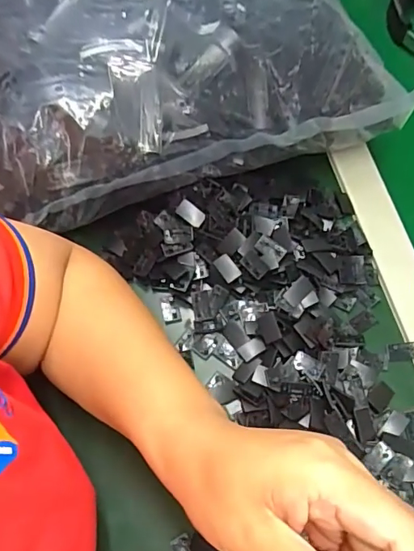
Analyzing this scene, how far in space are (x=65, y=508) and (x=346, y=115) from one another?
0.389 m

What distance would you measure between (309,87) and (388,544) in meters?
0.373

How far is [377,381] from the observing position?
1.230 ft

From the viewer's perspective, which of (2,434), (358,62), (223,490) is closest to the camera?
(223,490)

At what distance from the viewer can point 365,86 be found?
45.1 cm

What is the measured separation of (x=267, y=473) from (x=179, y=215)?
31.4cm

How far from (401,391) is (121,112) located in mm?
308

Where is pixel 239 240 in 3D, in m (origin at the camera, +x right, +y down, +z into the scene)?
(0.031, -0.025, 0.431)

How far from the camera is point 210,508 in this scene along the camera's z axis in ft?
0.610

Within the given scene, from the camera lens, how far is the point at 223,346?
404 millimetres

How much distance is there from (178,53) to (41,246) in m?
0.180

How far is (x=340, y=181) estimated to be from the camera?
49.4 centimetres

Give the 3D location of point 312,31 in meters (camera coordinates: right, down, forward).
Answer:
(0.087, -0.187, 0.429)

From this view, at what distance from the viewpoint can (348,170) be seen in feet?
1.638

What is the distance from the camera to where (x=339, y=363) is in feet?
1.240

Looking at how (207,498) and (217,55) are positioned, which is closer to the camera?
(207,498)

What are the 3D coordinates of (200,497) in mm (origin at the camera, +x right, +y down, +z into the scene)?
(-3, 98, 193)

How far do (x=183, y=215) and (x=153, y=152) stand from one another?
2.53 inches

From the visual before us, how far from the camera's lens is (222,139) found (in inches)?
16.67

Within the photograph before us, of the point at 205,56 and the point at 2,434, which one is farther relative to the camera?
the point at 205,56

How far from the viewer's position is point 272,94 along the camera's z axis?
427mm

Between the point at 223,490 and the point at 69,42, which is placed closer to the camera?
the point at 223,490

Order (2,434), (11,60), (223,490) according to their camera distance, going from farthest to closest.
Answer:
(11,60)
(2,434)
(223,490)
